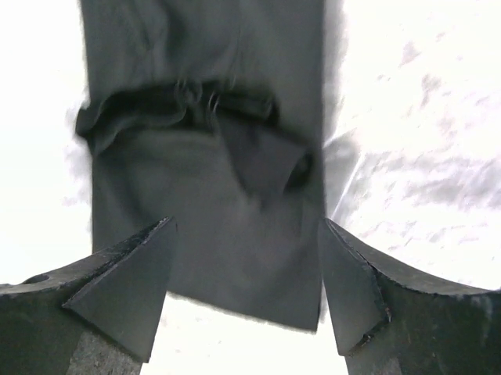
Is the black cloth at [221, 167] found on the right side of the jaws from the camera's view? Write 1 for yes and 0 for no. 0
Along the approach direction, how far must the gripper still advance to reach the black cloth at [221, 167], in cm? 8 cm
